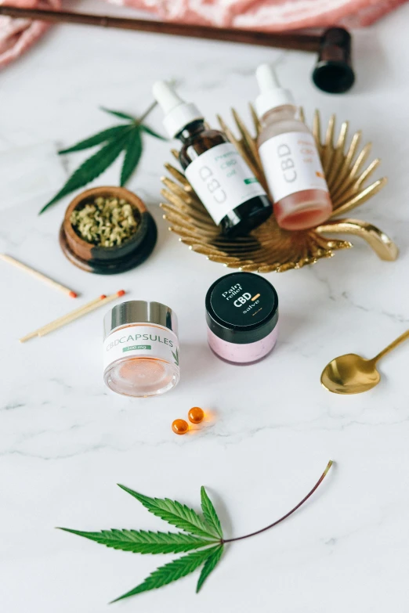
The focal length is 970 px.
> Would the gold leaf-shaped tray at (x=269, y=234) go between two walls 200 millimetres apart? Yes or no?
Yes.
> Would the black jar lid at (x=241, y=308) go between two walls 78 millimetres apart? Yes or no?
Yes.
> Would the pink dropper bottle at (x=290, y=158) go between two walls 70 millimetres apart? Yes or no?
Yes.
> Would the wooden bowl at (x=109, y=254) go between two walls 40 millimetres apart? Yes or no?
No.
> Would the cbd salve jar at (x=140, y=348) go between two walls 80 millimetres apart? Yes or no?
Yes.
